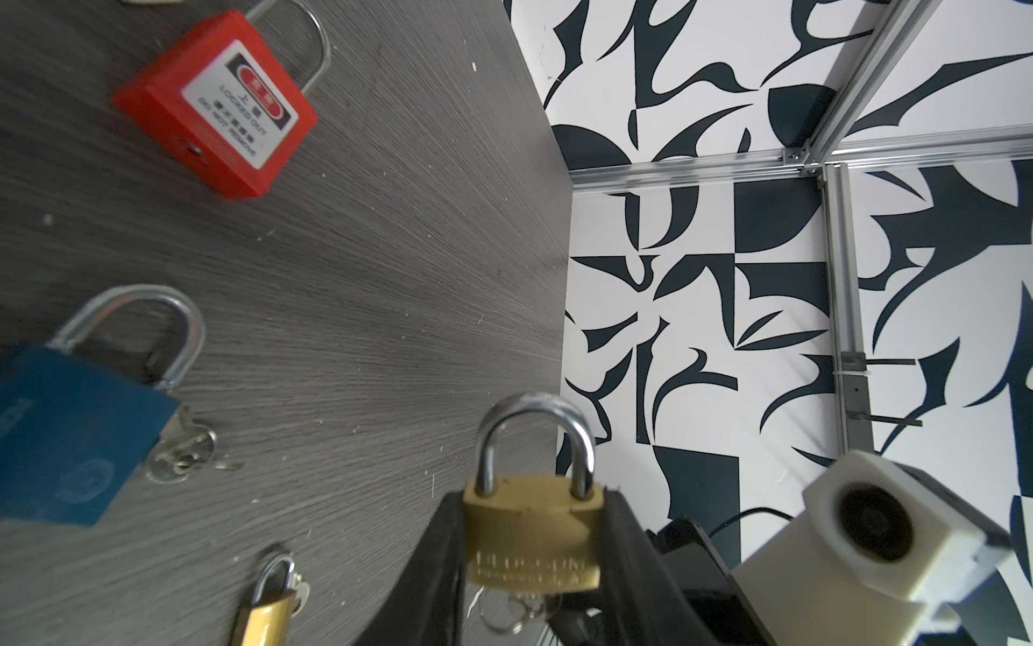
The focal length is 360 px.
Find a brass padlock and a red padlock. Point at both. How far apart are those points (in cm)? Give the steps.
Brass padlock: pixel (532, 517), depth: about 8.5 cm
Red padlock: pixel (213, 99), depth: about 11.8 cm
Gap in the image plane: about 15.1 cm
Depth gap = 11.8 - 8.5 = 3.3 cm
Total distance = sqrt(gap in the image plane^2 + depth gap^2) = sqrt(15.1^2 + 3.3^2) = 15.5 cm
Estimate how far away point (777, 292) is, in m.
0.617
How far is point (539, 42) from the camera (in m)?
0.474
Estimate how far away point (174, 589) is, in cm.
12.6
